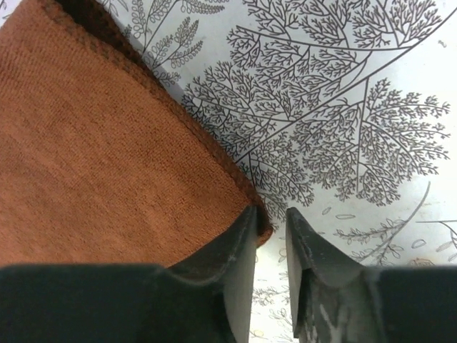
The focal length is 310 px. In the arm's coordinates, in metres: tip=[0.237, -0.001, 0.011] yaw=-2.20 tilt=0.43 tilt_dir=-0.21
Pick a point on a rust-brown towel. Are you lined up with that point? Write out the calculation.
Rust-brown towel: at (104, 184)
Going straight down, the gripper lands at: (274, 199)
Offset right in the picture ≈ -0.094 m
Offset up in the picture ≈ 0.002 m
Picture right, in the arm's axes = (cos(yaw), sin(yaw)) = (cos(-2.20), sin(-2.20)) = (-0.589, -0.808)
Picture up, in the arm's axes = (-sin(yaw), cos(yaw)) = (0.808, -0.589)
Move = offset right × picture right + offset up × picture up = -0.094 × (-0.589, -0.808) + 0.002 × (0.808, -0.589) = (0.057, 0.075) m
Target = tip + move = (0.237, -0.001) + (0.057, 0.075) = (0.294, 0.074) m
Length of the move = √(0.057² + 0.075²) = 0.094 m
Lined up (within 0.02 m)? 0.094 ≥ 0.02, so no
